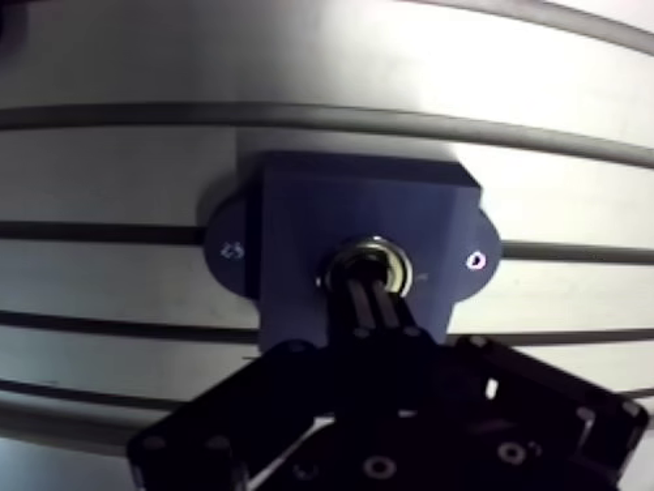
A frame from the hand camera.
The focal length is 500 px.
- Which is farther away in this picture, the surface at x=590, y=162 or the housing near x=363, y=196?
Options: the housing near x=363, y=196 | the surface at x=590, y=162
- the surface at x=590, y=162
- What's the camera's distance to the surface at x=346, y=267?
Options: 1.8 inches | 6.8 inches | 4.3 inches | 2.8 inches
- 6.8 inches
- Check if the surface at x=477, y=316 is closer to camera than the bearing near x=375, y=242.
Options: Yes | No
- No
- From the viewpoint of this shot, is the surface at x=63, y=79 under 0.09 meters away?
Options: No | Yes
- No
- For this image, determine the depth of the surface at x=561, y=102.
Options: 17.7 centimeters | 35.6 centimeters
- 17.7 centimeters
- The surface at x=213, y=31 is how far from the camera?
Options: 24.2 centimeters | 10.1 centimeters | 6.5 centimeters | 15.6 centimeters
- 15.6 centimeters
